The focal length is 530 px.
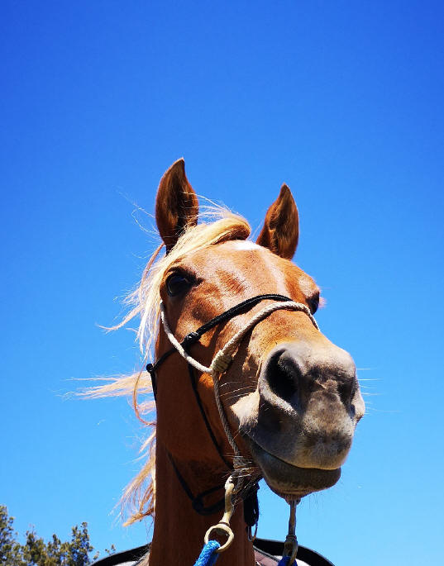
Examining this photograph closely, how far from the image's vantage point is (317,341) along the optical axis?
2184 mm

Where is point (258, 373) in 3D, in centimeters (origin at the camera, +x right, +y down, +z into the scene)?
(16, 39, 232)

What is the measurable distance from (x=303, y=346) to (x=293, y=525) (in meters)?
1.22

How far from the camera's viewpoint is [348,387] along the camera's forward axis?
2068 millimetres

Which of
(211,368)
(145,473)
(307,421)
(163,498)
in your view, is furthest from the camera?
(145,473)

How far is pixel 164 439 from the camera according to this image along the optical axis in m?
3.15

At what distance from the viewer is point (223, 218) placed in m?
3.78

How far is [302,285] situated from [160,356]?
3.26 feet

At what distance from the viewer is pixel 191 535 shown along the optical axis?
115 inches

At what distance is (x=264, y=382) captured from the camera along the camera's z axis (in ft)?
6.94

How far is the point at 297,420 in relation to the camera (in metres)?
2.03

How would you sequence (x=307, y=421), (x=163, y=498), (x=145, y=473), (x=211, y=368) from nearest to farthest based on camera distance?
(x=307, y=421) < (x=211, y=368) < (x=163, y=498) < (x=145, y=473)

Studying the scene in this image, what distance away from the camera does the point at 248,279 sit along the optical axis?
2.84 m

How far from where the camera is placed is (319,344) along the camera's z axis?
215 cm

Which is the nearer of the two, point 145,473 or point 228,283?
point 228,283

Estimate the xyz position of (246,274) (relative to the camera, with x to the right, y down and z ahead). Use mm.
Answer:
(135, -45, 2885)

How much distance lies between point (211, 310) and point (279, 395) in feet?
2.85

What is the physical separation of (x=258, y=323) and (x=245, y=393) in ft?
1.08

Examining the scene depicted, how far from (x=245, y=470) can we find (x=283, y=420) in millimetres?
484

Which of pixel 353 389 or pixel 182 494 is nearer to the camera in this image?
pixel 353 389

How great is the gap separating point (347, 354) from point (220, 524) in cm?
103

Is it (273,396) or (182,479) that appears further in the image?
(182,479)

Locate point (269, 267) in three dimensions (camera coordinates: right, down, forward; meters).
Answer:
(0.27, -0.09, 2.97)
